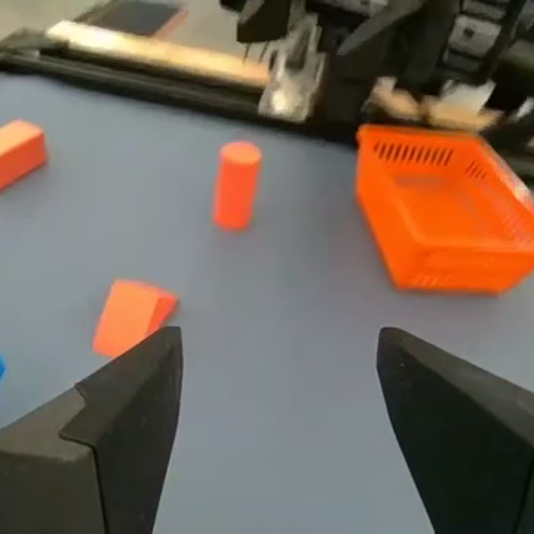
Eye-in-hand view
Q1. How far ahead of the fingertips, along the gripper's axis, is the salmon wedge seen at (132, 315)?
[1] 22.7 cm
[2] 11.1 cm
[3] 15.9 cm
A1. [3]

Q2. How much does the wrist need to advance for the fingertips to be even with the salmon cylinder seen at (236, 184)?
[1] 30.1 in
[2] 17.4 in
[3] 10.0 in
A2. [3]

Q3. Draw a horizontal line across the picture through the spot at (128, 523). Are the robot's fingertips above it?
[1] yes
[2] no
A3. [1]

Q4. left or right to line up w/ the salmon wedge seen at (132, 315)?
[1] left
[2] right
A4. [1]

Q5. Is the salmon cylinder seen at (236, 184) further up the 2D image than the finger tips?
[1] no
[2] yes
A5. [2]

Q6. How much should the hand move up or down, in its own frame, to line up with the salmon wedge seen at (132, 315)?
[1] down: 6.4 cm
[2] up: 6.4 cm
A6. [1]

